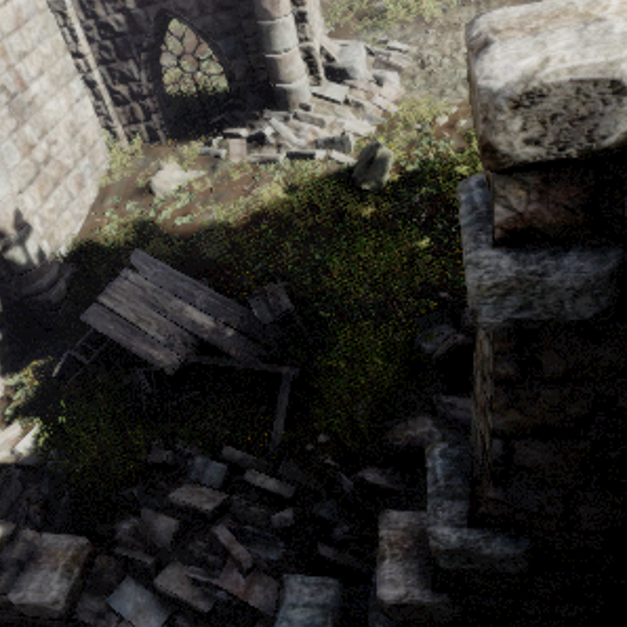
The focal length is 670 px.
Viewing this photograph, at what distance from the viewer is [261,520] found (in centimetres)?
808

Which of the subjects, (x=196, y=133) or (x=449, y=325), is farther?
(x=196, y=133)

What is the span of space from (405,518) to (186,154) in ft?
32.5

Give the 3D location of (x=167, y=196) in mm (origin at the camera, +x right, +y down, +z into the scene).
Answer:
(-2958, -2356, 13091)

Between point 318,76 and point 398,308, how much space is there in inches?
217

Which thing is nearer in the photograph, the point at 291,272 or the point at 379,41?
the point at 291,272

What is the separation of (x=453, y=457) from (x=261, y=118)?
973cm

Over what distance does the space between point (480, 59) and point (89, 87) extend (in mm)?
12650

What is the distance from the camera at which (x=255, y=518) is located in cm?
809

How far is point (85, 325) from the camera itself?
11.3 metres

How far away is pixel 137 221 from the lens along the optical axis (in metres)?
12.8

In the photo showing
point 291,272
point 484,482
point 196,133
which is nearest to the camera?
point 484,482

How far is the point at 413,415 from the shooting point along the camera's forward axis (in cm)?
832

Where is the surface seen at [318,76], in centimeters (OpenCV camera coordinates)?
(7, -464, 1290)

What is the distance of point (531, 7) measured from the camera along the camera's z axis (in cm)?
310

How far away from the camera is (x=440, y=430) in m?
7.89

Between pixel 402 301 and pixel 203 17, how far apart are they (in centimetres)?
703

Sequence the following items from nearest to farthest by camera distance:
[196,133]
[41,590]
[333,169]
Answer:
[41,590], [333,169], [196,133]

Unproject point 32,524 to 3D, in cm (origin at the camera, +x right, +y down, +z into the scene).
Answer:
(-375, 279, 881)

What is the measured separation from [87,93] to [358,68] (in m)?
5.77

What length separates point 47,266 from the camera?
36.7 ft

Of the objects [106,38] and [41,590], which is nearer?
[41,590]

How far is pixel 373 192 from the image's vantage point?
11493mm
